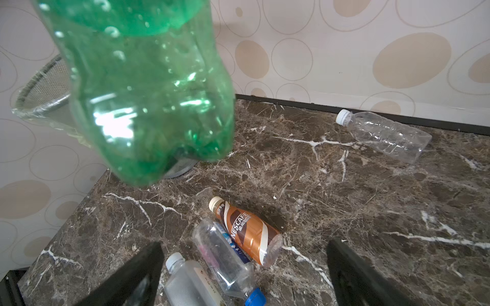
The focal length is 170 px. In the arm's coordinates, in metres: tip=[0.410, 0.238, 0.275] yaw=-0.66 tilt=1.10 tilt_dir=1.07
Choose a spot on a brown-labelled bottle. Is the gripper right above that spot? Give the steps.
Brown-labelled bottle: at (247, 233)
Where the gripper would land: (287, 268)
Error right in the picture: about -0.053 m
Error up in the picture: about 0.046 m
Picture right, in the arm's axes = (cos(yaw), sin(yaw)) = (cos(-0.66), sin(-0.66)) = (0.790, -0.613)
Picture up, in the arm's axes = (-sin(yaw), cos(yaw)) = (0.613, 0.790)
Move = error right * picture right + error up * picture up = -0.053 * (0.790, -0.613) + 0.046 * (0.613, 0.790) = (-0.014, 0.069) m
Goal = tip + move = (0.410, 0.238) + (-0.014, 0.069) = (0.396, 0.307) m
Length of the move = sqrt((-0.014)^2 + 0.069^2) = 0.070 m
Lined up (within 0.02 m)? 0.070 >= 0.02, so no
